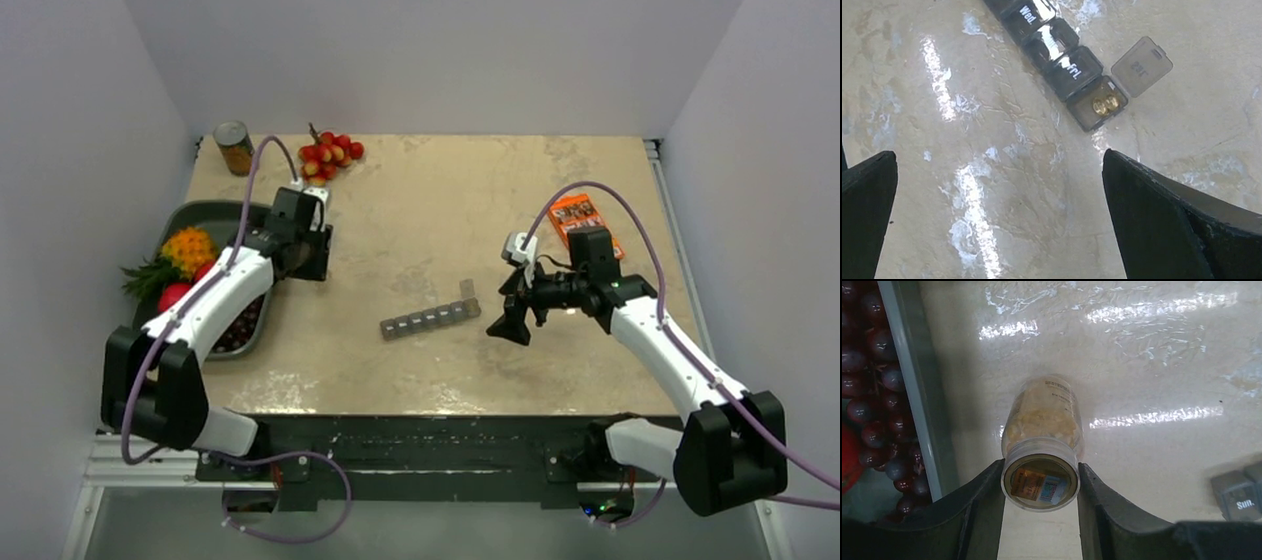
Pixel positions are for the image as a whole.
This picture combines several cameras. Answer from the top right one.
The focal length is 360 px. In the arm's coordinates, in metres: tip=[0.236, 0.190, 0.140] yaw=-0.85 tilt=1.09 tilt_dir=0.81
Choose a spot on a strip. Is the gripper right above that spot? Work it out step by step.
Strip: at (1032, 30)
Going straight down, the gripper lands at: (1026, 172)
Error right in the picture ≈ 0.008 m
Error up in the picture ≈ 0.106 m
Picture right, in the arm's axes = (cos(yaw), sin(yaw)) = (cos(-0.85), sin(-0.85)) = (0.660, -0.751)
Picture up, in the arm's axes = (-sin(yaw), cos(yaw)) = (0.751, 0.660)
Move = error right · picture right + error up · picture up = 0.008 · (0.660, -0.751) + 0.106 · (0.751, 0.660) = (0.085, 0.064) m
Goal = tip + move = (0.236, 0.190) + (0.085, 0.064) = (0.321, 0.254) m
Length of the move = √(0.085² + 0.064²) = 0.106 m
Lined up (within 0.02 m)? 0.106 ≥ 0.02, so no
